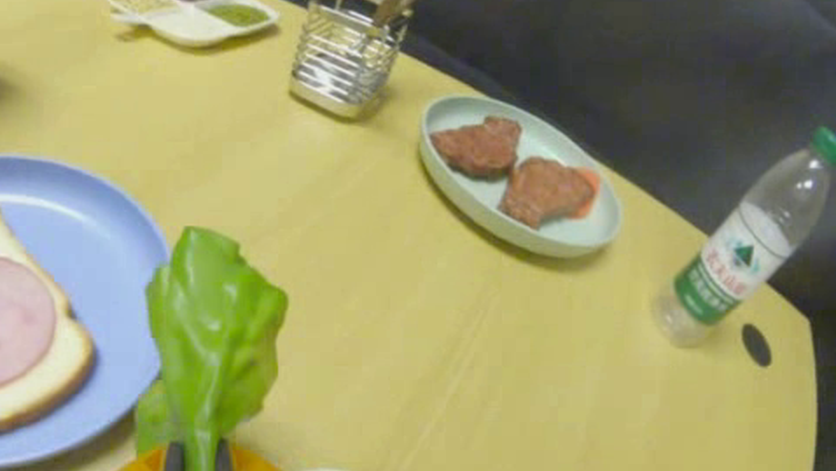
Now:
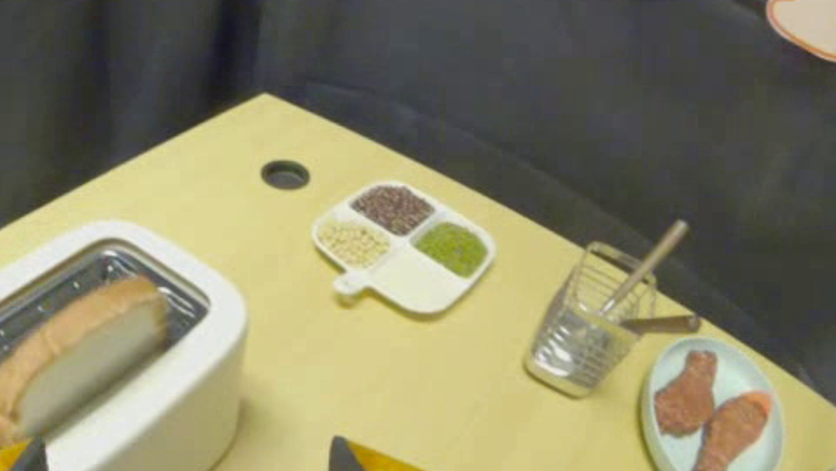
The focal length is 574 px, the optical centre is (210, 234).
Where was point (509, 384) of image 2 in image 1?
[273, 101]
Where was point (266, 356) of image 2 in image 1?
[40, 58]
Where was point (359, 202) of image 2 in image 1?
out of view
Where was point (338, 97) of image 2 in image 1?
out of view
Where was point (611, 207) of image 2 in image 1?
[426, 31]
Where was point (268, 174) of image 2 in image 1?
out of view
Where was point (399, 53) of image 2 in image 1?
out of view
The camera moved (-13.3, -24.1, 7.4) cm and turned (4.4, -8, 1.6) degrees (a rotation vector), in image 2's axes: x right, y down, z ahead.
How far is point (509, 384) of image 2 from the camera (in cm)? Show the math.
In image 1: (273, 101)
Lens distortion: too large to triangulate
Estimated depth ≈ 42.3 cm
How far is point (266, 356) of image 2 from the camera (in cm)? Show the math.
In image 1: (40, 58)
Lens distortion: too large to triangulate
Estimated depth ≈ 44.4 cm
